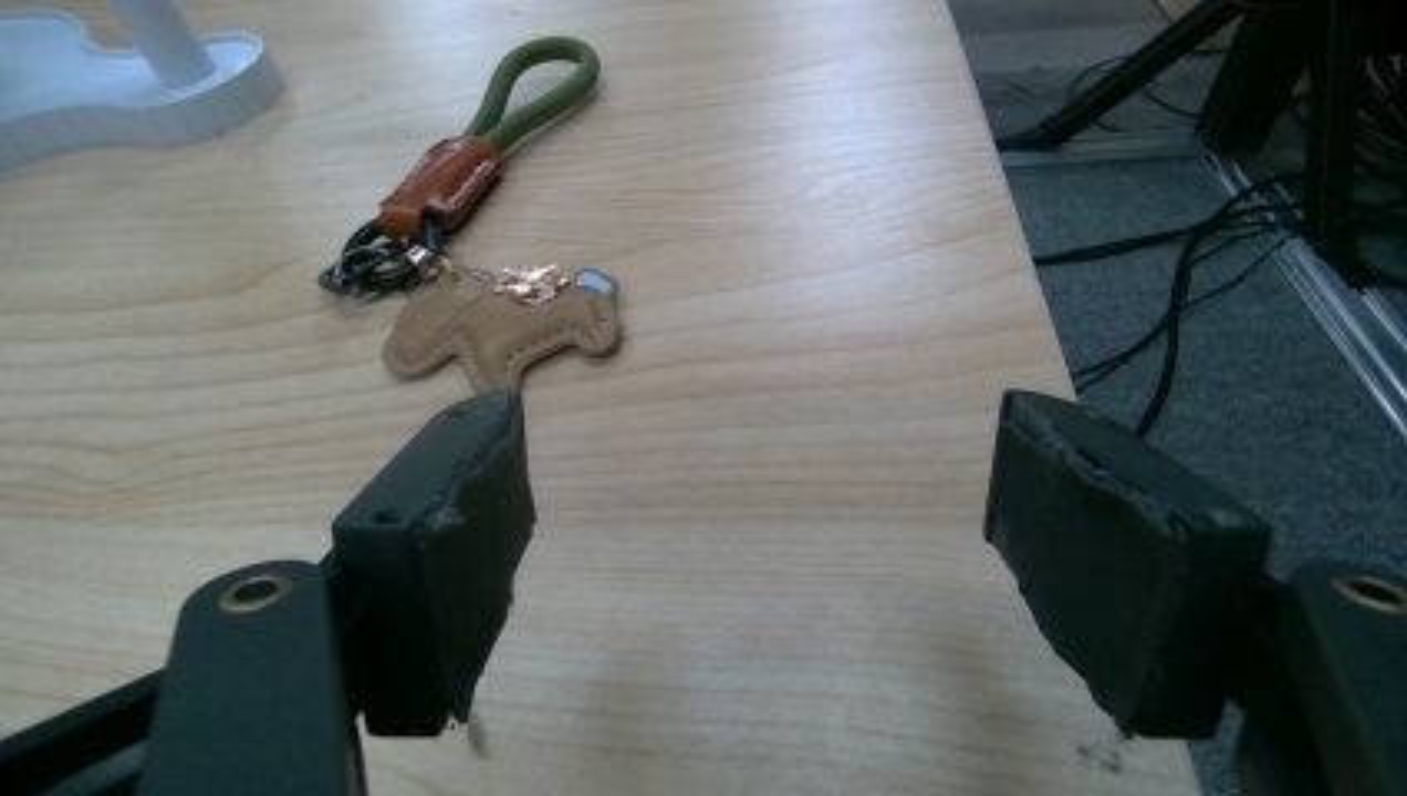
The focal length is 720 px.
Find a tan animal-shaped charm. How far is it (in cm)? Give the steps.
Location: (499, 323)
Edge pixels: (392, 332), (618, 324)
Size in pixels = √((618 - 392)² + (332 - 324)²) = 226 px
Real size ≈ 5.6 cm
Depth = focal length × real size / size in pixels = 720 × 5.6 / 226 = 17.8 cm
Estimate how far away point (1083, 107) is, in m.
1.188
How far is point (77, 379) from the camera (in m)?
0.182
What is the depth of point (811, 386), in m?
0.151
